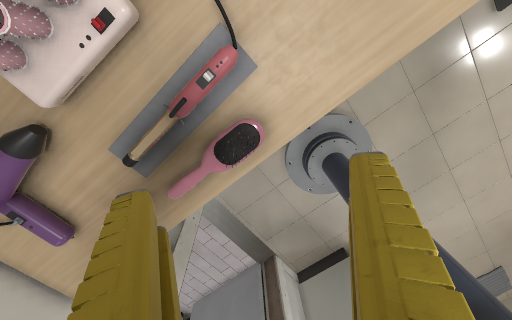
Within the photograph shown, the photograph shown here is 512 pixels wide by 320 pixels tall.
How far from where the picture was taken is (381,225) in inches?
3.06

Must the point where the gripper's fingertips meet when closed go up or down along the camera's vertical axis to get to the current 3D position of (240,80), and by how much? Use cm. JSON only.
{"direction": "up", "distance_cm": 15.8}

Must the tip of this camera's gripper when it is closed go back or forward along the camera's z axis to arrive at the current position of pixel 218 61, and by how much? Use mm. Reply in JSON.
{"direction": "forward", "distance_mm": 180}

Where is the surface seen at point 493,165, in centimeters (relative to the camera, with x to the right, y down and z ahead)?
(162.7, 3.8, 150.0)

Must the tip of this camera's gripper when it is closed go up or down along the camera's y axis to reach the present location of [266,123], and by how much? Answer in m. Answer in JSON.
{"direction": "up", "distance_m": 0.093}

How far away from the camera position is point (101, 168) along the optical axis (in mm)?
422

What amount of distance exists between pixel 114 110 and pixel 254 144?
249 mm

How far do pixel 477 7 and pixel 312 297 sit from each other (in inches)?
77.91

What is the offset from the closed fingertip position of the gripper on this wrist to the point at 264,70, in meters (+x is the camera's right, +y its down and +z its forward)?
(0.016, -0.174, 0.220)

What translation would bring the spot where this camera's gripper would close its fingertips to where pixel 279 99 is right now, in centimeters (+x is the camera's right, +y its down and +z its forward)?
(4.3, -13.2, 24.0)

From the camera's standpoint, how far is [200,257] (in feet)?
5.633

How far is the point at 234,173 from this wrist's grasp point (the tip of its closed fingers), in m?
0.299

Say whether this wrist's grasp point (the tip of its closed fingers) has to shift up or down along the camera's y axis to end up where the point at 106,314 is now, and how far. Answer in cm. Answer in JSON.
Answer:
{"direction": "down", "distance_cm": 1.9}

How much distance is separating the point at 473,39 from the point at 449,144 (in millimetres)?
604

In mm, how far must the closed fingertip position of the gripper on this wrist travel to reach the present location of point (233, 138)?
255

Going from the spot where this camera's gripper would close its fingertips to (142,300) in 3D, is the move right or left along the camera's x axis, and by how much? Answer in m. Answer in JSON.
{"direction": "left", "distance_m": 0.033}

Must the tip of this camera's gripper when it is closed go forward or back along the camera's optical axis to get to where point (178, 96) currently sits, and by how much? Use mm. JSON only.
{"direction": "forward", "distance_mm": 201}

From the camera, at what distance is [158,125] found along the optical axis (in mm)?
359

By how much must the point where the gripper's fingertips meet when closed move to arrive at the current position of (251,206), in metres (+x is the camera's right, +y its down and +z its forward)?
(-0.030, 0.302, 1.399)

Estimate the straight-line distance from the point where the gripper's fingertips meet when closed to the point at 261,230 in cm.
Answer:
157.4
